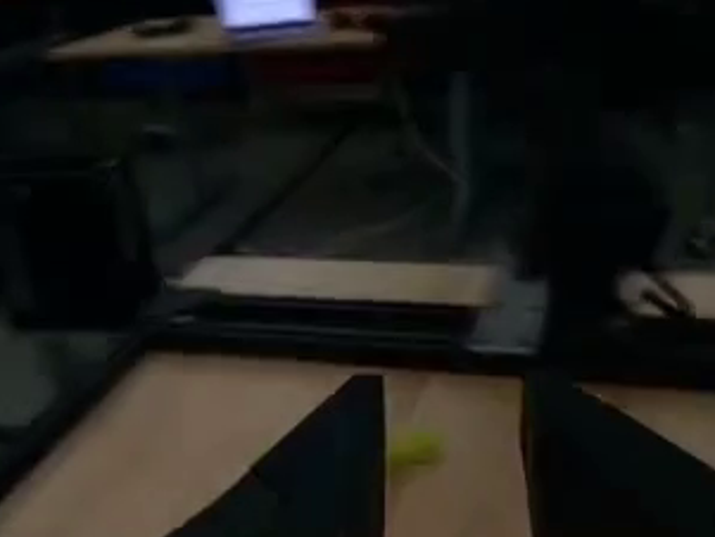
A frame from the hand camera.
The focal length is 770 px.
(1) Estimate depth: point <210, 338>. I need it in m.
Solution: 0.656 meters
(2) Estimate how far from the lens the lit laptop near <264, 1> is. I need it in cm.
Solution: 267.9 centimeters
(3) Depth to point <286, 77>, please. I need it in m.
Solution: 3.783 meters
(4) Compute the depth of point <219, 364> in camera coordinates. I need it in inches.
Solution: 25.2 inches
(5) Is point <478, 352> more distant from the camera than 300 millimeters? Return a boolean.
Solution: True
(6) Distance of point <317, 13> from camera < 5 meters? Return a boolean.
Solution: True
